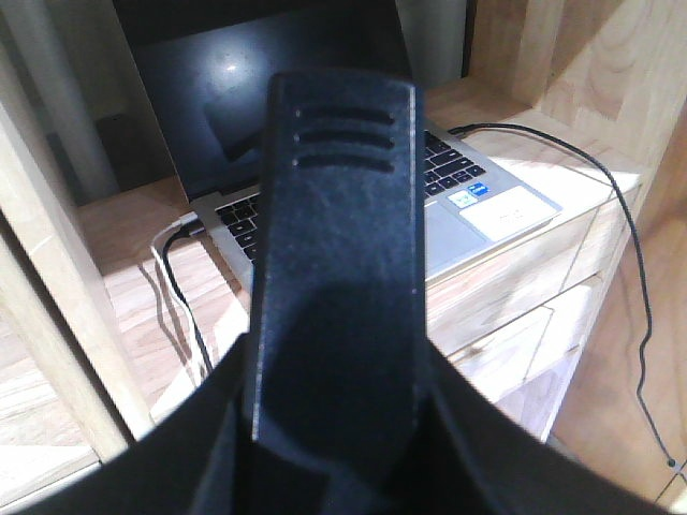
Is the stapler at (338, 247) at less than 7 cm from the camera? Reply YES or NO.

NO

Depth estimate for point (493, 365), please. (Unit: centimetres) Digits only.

67.2

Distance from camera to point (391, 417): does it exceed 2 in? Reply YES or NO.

YES

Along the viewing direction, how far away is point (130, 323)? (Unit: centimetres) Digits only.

46.7

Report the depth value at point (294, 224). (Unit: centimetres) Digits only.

9.6

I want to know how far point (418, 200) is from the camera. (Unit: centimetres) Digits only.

9.9

